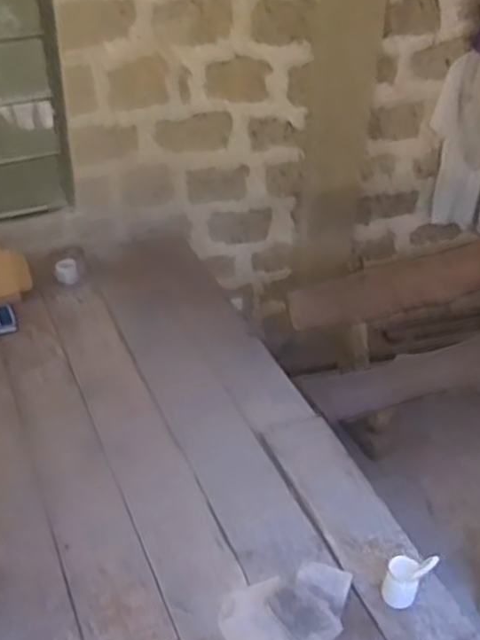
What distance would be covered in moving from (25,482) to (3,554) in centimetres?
27.3

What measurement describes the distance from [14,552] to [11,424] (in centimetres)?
53.5

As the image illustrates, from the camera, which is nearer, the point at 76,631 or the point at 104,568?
the point at 76,631

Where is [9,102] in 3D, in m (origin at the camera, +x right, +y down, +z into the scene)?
(-0.870, -0.809, 2.727)

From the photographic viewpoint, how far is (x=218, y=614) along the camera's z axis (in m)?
1.57

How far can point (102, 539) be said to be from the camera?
1.75 metres

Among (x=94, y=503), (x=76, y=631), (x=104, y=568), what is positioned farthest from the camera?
(x=94, y=503)

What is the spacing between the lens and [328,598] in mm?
1602

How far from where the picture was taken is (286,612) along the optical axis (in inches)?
60.76

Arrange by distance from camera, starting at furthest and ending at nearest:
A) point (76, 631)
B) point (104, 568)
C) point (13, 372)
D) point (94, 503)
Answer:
point (13, 372), point (94, 503), point (104, 568), point (76, 631)

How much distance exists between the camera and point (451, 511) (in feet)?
8.29

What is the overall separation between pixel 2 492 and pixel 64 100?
160.0 cm

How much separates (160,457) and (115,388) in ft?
1.23

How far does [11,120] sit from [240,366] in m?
1.31

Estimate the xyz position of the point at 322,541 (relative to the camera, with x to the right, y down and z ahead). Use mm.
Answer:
(210, 562, 1765)

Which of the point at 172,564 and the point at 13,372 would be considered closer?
the point at 172,564

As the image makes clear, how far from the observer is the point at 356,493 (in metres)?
1.91

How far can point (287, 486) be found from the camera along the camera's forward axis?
191.2cm

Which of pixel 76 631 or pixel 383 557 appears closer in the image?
pixel 76 631

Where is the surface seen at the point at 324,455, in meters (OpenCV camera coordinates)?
(0.238, 0.387, 2.003)

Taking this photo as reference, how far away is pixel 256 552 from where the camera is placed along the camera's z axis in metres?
1.72

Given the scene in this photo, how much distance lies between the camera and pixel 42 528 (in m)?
1.77

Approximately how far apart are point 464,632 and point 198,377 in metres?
1.17
